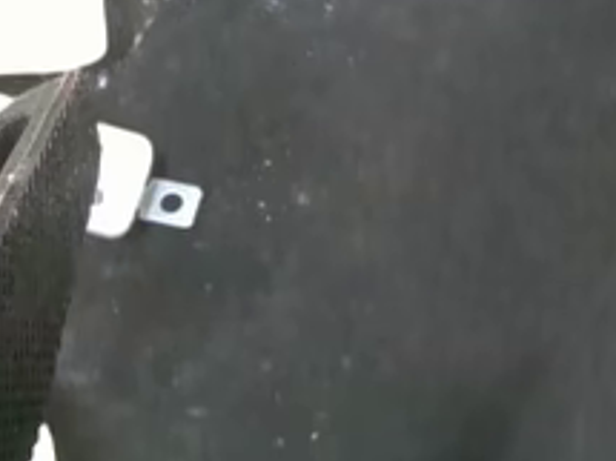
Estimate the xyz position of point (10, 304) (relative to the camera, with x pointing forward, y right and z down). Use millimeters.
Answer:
(95, -29, 7)

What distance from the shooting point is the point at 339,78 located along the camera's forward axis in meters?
0.363

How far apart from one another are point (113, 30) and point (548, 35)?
7.11 inches

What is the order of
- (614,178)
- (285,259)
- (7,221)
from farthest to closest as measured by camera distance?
(614,178) > (285,259) > (7,221)

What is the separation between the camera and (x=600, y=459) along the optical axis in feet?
1.075

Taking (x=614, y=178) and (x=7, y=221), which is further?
(x=614, y=178)

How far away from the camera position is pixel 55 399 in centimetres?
30.6

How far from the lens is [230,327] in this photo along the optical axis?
1.060 ft

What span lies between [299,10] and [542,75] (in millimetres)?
105

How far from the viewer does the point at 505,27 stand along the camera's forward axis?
0.384 meters

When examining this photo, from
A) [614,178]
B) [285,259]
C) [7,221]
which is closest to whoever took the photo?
[7,221]

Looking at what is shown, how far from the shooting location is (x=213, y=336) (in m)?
0.321

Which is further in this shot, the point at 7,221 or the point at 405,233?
the point at 405,233

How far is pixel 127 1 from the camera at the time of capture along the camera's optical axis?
0.359 metres

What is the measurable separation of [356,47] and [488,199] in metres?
0.081

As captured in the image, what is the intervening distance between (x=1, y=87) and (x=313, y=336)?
144 mm

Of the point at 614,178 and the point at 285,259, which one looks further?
the point at 614,178

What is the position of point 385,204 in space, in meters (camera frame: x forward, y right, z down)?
(0.347, 0.029, -0.010)

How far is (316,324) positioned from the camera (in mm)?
328

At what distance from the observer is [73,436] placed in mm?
304

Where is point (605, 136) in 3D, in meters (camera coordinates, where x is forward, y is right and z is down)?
(0.373, 0.123, -0.039)

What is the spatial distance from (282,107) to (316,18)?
0.044 meters

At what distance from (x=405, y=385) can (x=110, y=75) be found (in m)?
0.156
